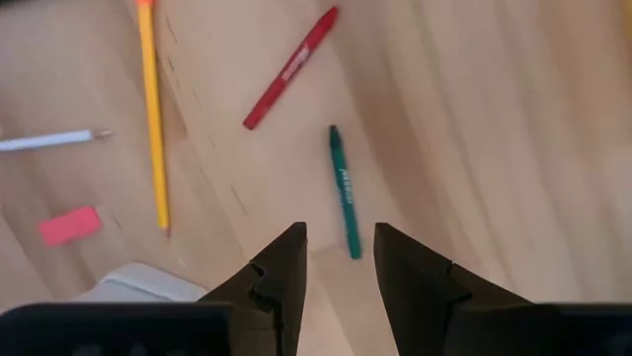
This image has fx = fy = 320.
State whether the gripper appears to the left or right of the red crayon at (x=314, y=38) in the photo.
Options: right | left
right

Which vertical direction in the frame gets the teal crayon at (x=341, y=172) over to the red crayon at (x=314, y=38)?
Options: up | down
up

